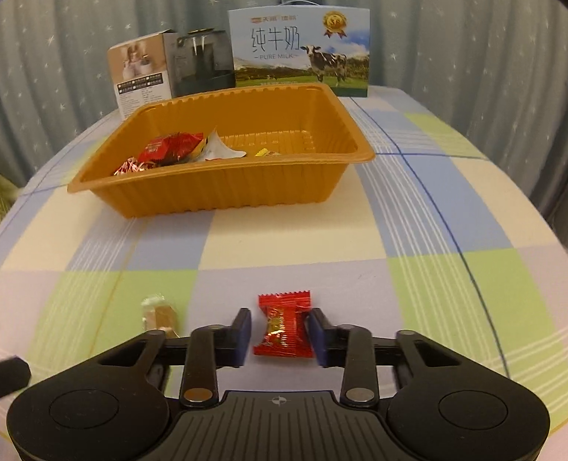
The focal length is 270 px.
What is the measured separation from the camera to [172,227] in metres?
0.244

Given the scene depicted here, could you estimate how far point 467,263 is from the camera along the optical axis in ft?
0.649

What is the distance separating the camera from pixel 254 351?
14.7cm

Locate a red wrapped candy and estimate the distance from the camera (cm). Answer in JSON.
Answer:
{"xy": [284, 325], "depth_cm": 14.2}

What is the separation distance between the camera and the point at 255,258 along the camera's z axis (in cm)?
21.3

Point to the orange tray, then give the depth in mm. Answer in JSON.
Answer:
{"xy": [242, 193], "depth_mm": 239}

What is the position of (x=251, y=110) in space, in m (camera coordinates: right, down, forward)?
(-0.044, -0.166, 0.354)

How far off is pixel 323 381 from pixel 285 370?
23 millimetres

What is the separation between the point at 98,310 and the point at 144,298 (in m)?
0.045

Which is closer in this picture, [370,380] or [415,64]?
[370,380]

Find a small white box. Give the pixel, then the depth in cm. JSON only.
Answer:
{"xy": [141, 80], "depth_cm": 47.6}

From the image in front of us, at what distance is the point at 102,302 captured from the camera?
182mm

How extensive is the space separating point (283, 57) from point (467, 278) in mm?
502

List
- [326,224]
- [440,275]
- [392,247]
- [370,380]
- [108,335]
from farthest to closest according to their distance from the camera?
[326,224] > [392,247] > [440,275] > [108,335] > [370,380]

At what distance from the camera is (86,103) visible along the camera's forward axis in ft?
2.265

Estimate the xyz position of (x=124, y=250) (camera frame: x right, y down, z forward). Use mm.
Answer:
(-148, 16, 226)

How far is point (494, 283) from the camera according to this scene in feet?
0.587

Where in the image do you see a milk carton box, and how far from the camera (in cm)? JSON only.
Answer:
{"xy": [302, 53], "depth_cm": 47.0}

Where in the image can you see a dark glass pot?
[202, 64]

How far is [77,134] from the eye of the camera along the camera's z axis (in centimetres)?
74.2

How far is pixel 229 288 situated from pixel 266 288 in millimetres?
27

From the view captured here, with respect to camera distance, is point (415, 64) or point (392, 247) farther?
point (415, 64)
